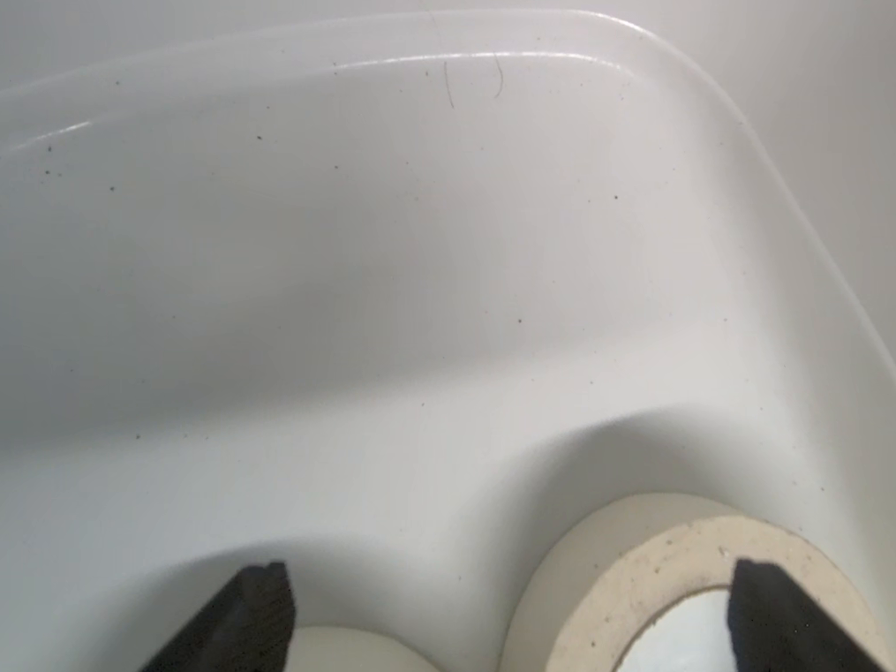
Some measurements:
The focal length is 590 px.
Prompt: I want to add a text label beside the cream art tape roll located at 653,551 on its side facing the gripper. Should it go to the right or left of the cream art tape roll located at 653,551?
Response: Left.

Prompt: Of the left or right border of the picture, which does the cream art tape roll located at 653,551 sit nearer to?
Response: Right.

